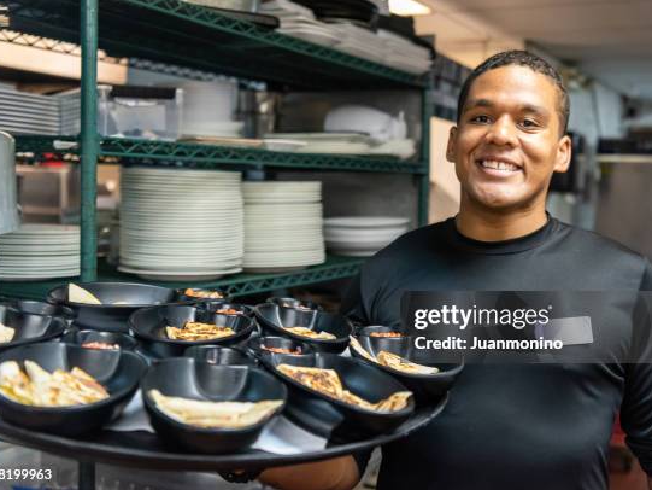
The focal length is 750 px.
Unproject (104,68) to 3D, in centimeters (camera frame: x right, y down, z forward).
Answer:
(-87, -69, 296)

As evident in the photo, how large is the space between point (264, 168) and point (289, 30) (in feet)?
3.13

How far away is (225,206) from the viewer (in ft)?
6.74

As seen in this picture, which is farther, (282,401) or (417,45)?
(417,45)

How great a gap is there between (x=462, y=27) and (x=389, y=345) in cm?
410

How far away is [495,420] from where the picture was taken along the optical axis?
1.36 meters

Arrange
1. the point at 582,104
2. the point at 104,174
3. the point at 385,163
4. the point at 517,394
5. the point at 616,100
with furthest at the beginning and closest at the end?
1. the point at 616,100
2. the point at 582,104
3. the point at 104,174
4. the point at 385,163
5. the point at 517,394

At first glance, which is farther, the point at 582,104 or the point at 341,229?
the point at 582,104

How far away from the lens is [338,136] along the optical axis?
2494 millimetres

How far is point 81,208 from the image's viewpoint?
159cm

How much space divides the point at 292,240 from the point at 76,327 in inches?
49.5

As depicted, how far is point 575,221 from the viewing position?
763 centimetres

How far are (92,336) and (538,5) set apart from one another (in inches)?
159

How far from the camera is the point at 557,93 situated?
143cm

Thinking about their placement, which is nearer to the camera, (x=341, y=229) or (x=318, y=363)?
(x=318, y=363)

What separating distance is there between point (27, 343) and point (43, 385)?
0.40 ft

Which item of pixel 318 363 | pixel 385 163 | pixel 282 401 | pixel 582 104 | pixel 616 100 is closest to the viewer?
pixel 282 401

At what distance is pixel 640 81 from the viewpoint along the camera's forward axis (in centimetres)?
818

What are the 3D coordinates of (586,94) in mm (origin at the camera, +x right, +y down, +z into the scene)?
(2686, -1548, 7734)

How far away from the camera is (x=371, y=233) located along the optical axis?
2760 millimetres

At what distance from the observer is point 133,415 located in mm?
870

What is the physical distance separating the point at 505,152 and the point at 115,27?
3.90 ft

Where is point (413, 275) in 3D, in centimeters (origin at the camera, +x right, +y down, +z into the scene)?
(18, 6, 154)
